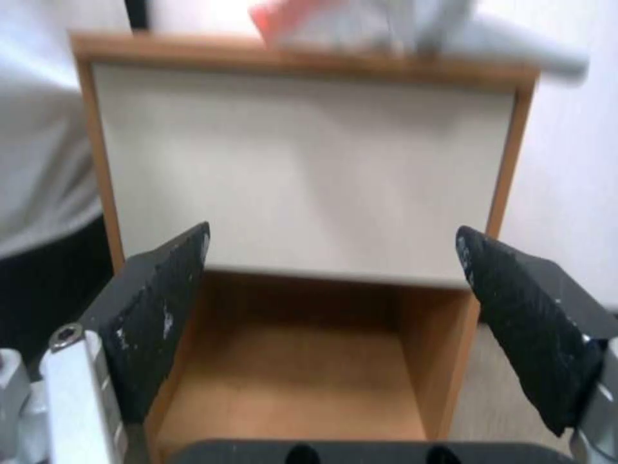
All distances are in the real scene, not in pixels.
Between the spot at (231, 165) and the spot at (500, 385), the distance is 24 inches.
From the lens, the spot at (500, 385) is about 24 inches away.
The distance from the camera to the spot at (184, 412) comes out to 18 inches.
